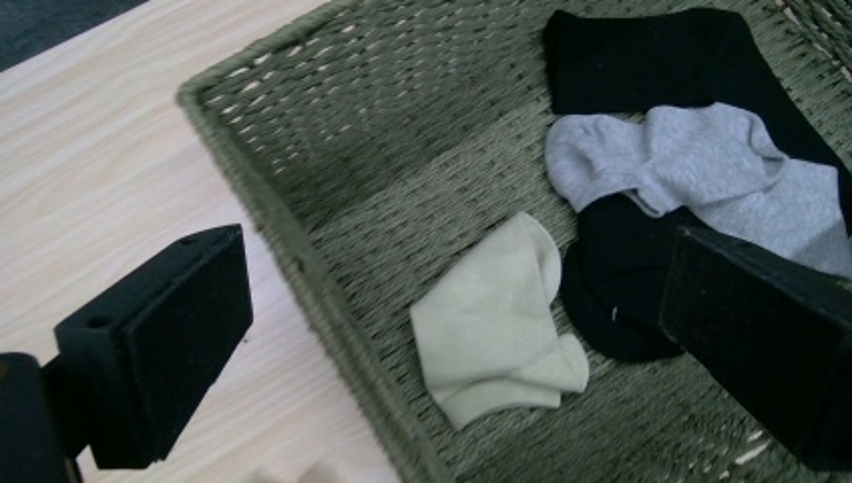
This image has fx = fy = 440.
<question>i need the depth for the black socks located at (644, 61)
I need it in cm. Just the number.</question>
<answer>29.9</answer>
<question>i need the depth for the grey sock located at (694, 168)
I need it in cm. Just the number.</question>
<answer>26.2</answer>
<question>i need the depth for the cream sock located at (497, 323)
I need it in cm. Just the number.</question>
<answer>24.9</answer>
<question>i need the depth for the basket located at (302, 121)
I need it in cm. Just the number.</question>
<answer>23.5</answer>
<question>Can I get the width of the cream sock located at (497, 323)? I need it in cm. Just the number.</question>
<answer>7.7</answer>
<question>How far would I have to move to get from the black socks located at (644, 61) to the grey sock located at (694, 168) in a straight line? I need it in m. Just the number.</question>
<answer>0.089</answer>
